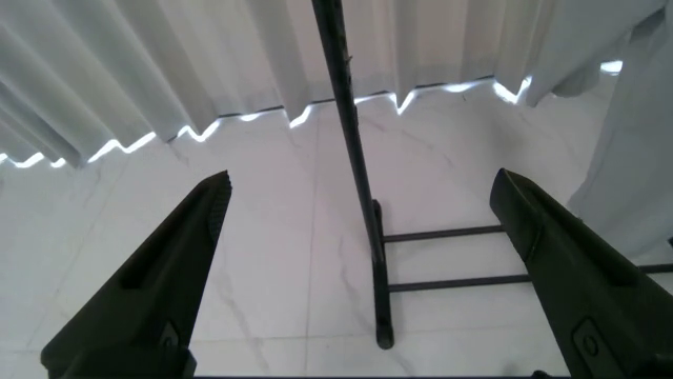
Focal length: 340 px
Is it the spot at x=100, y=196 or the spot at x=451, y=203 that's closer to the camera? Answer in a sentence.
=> The spot at x=100, y=196 and the spot at x=451, y=203 differ in depth, and the closer of them is the spot at x=451, y=203.
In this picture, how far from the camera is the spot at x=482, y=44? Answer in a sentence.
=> From the viewpoint of this photo, the spot at x=482, y=44 is 1.18 metres away.
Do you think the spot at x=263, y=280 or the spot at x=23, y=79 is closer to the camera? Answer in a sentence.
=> Depth-wise, of the spot at x=263, y=280 and the spot at x=23, y=79, the nearer is the spot at x=263, y=280.
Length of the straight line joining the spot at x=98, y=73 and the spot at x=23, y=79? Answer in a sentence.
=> The Euclidean distance from the spot at x=98, y=73 to the spot at x=23, y=79 measures 0.26 metres.
